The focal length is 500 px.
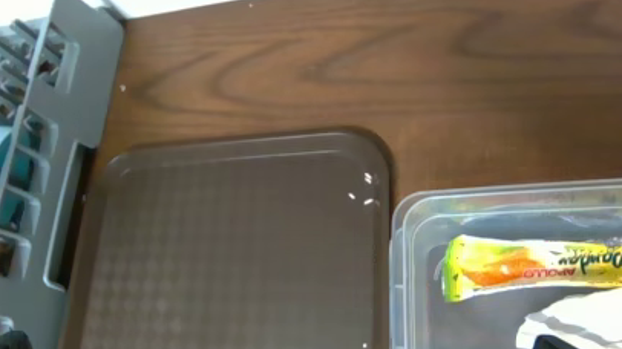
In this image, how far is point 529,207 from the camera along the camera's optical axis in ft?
1.242

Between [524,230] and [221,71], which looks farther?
[221,71]

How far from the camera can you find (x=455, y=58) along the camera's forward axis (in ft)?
1.460

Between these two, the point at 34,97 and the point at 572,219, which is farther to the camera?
the point at 34,97

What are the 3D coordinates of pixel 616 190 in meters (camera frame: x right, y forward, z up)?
(0.215, 0.366, -0.012)

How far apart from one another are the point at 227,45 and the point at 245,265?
0.782ft

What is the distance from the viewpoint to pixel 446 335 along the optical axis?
0.362m

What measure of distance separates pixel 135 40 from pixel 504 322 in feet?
1.558

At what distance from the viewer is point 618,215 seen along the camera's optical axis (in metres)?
0.360

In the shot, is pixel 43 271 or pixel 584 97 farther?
pixel 43 271

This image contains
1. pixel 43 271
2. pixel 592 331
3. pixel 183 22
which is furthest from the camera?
pixel 183 22

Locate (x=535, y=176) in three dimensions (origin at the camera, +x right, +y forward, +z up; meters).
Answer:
(0.169, 0.389, -0.002)

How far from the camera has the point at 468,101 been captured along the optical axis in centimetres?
42.7

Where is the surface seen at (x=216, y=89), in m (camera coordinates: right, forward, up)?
(-0.097, 0.506, 0.086)

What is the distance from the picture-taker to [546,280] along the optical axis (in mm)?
339

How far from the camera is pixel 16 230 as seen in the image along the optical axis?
425mm

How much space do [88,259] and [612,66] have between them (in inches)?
19.09

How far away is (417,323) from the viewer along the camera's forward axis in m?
0.369

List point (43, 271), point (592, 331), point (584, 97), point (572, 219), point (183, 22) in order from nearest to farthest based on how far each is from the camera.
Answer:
point (592, 331) < point (572, 219) < point (584, 97) < point (43, 271) < point (183, 22)

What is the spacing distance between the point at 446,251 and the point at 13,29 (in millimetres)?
477

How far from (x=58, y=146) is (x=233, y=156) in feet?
0.568

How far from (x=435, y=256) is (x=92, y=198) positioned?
338mm

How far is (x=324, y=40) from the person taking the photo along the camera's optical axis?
0.491 metres
